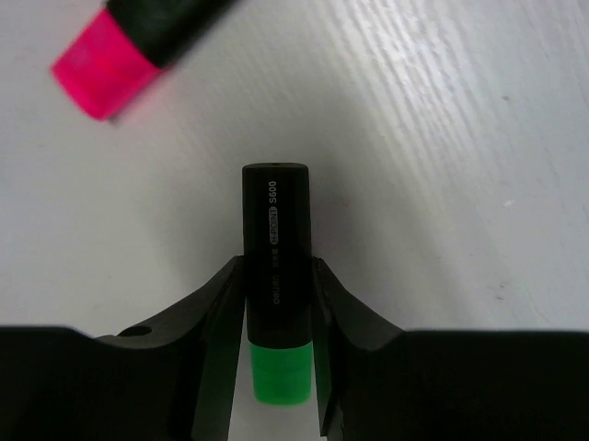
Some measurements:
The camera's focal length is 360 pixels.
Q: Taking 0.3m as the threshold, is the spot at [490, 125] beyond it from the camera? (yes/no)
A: No
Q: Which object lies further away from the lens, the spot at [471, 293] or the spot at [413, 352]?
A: The spot at [471, 293]
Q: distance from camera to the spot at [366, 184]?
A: 0.142m
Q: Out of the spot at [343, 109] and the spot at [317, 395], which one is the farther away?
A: The spot at [343, 109]
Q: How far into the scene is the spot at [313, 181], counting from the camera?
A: 0.144m
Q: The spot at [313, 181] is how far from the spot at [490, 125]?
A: 0.068m
